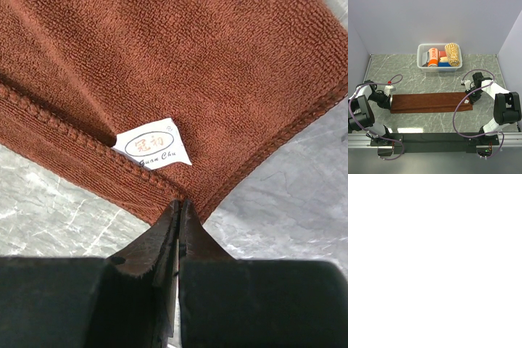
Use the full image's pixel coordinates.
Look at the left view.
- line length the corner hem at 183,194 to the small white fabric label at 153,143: 35 millimetres
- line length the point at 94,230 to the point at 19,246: 79 millimetres
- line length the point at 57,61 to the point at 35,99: 26 millimetres
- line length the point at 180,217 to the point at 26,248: 176 millimetres
